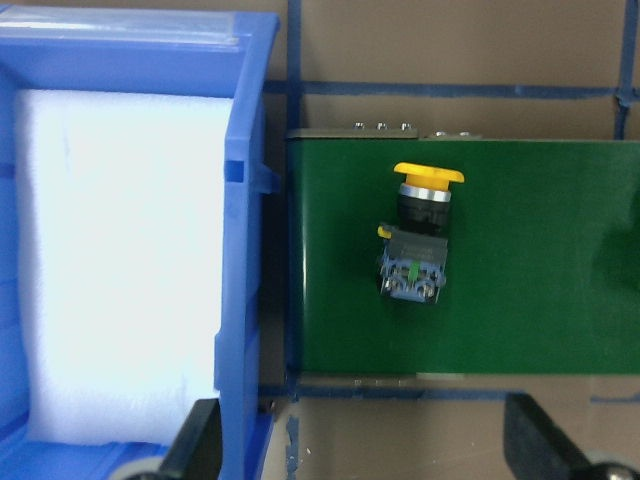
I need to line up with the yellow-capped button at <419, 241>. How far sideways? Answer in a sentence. The arm's lateral step to align the jaws with the yellow-capped button at <419, 241> is 44 millimeters right.
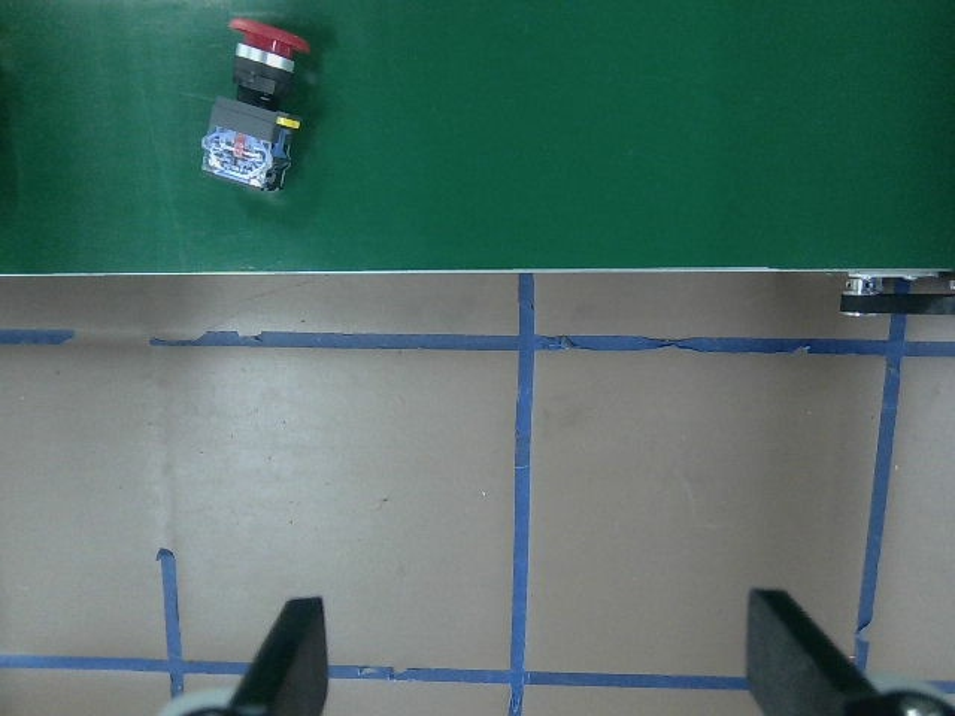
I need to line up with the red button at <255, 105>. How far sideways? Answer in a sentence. The arm's lateral step to align the jaws with the red button at <255, 105> is 129 millimeters left.
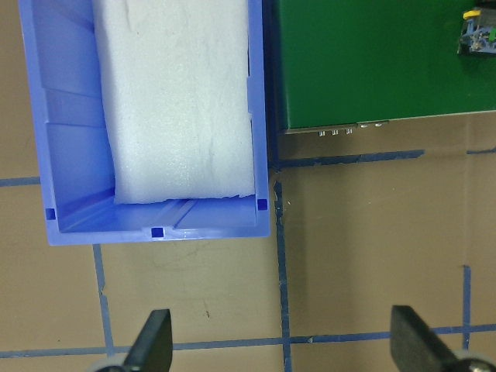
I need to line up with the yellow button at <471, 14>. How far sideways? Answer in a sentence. The arm's lateral step to align the jaws with the yellow button at <471, 14> is 204 millimeters right.
